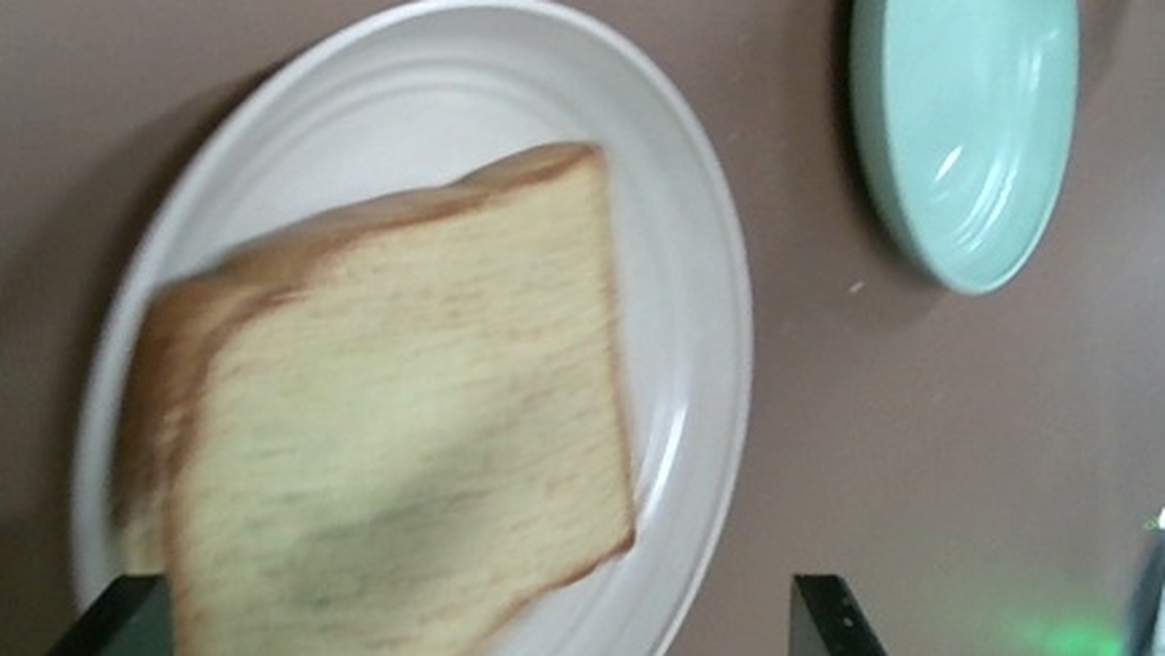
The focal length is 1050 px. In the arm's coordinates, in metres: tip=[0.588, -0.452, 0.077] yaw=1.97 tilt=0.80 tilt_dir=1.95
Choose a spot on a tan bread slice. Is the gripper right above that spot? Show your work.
Tan bread slice: pixel (376, 452)
Where the gripper would land: (272, 494)
Error right in the picture ≈ 0.028 m
Error up in the picture ≈ 0.001 m
Picture right, in the arm's axes = (cos(yaw), sin(yaw)) = (cos(1.97), sin(1.97)) = (-0.389, 0.921)
Picture up, in the arm's axes = (-sin(yaw), cos(yaw)) = (-0.921, -0.389)
Move = error right × picture right + error up × picture up = 0.028 × (-0.389, 0.921) + 0.001 × (-0.921, -0.389) = (-0.012, 0.025) m
Goal = tip + move = (0.588, -0.452) + (-0.012, 0.025) = (0.576, -0.427) m
Distance to move = √((-0.012)² + 0.025²) = 0.028 m
Lined up (within 0.02 m)? 0.028 ≥ 0.02, so no
